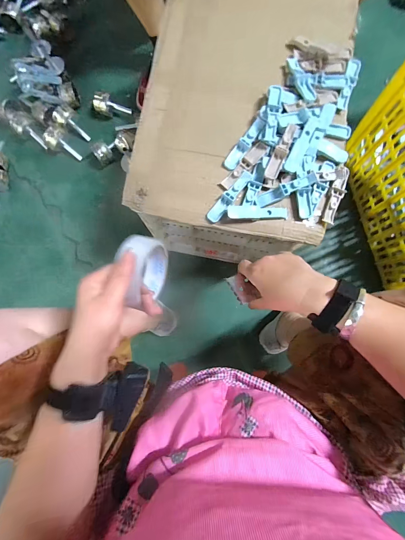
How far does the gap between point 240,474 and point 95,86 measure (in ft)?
3.372

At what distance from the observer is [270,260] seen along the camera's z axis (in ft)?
1.155

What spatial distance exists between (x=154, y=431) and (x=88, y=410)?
96 mm

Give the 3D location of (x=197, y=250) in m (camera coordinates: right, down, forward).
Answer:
(-0.013, -0.054, 0.711)

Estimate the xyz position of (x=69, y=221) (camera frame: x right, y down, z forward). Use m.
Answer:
(-0.393, -0.144, 0.775)

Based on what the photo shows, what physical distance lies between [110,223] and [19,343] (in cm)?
49.0

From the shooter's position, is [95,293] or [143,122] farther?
[143,122]

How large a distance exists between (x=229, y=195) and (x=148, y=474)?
385 mm

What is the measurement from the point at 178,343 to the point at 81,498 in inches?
17.98

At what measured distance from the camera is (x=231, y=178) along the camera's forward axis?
17.23 inches

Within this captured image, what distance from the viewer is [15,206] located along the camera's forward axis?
2.559 ft

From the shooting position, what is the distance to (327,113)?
435 mm

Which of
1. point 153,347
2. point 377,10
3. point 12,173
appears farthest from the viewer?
point 377,10

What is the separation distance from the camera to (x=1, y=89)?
2.799 feet

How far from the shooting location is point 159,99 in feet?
1.519

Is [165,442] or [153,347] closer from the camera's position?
[165,442]

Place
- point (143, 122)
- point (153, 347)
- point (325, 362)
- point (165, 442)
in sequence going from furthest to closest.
point (153, 347), point (143, 122), point (325, 362), point (165, 442)

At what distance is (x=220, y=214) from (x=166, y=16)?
39.7 cm

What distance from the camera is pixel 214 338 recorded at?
70.1cm

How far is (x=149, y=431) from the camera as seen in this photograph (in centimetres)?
32.2

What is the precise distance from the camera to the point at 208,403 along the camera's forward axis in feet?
1.086

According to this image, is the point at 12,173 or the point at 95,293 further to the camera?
the point at 12,173

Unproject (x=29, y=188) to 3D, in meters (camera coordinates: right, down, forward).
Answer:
(-0.515, -0.242, 0.782)
